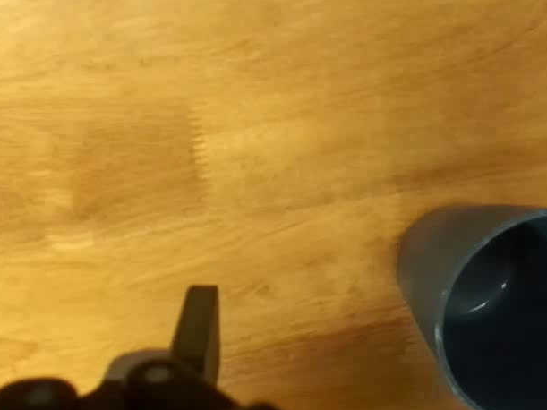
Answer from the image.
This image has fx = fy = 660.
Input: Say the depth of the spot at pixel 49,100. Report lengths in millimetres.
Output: ~273 mm.
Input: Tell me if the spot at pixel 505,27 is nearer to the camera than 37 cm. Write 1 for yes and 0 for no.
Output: 1
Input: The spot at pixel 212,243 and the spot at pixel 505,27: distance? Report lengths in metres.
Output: ~0.157 m.
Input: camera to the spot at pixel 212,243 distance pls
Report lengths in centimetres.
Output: ~28.9 cm.
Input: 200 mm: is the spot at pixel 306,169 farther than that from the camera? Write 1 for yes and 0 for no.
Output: 1
